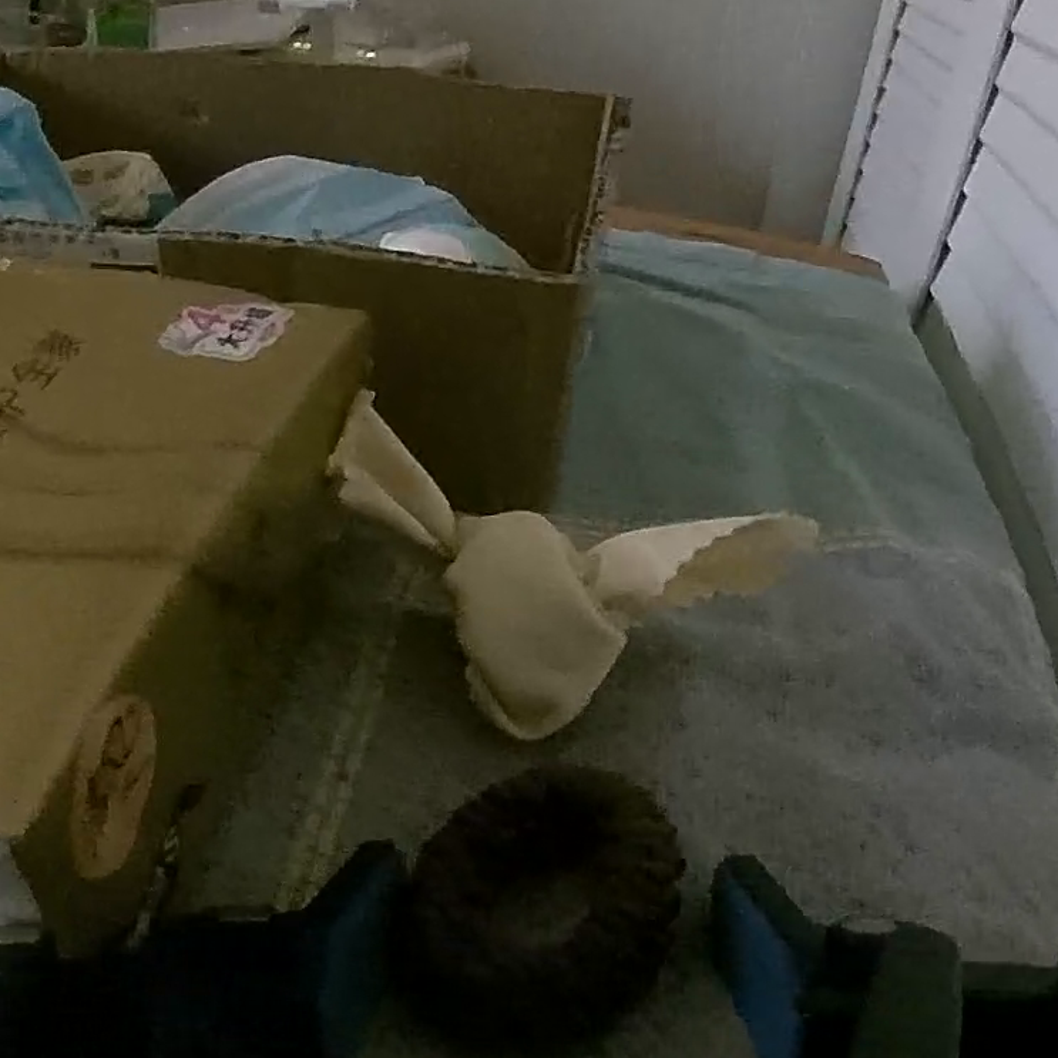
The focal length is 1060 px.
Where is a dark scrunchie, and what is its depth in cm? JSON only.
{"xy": [538, 907], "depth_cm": 14.9}
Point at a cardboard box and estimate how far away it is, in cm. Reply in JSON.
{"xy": [474, 348], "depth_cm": 21.2}
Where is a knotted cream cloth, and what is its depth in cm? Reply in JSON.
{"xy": [546, 611], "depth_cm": 18.0}
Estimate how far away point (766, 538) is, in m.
0.185
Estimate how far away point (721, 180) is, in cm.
89.5
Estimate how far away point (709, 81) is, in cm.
83.2
